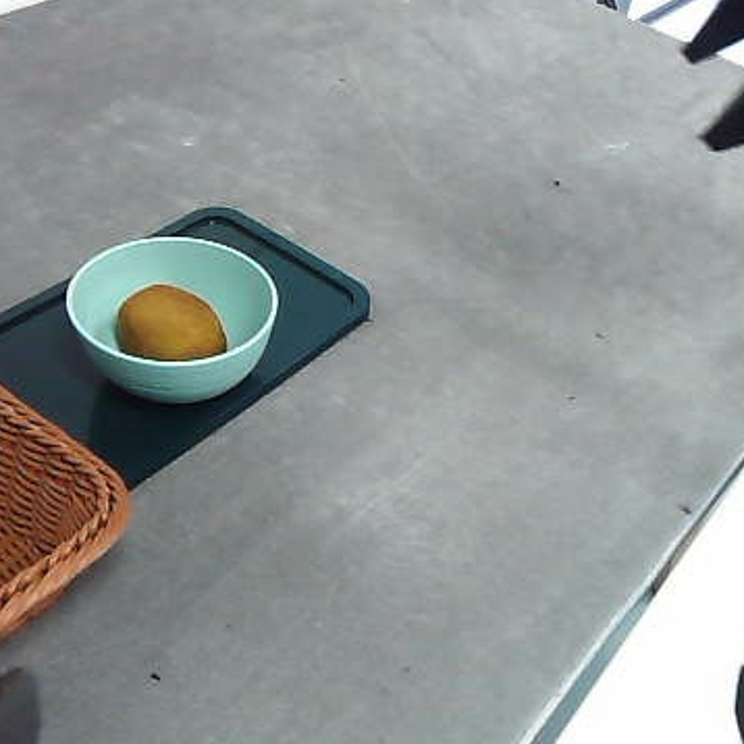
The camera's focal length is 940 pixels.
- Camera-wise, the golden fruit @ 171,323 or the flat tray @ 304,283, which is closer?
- The golden fruit
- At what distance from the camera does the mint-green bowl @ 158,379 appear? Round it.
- 54 centimeters
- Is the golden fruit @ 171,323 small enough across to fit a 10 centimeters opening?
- Yes
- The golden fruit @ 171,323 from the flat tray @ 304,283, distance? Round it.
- 14 centimeters
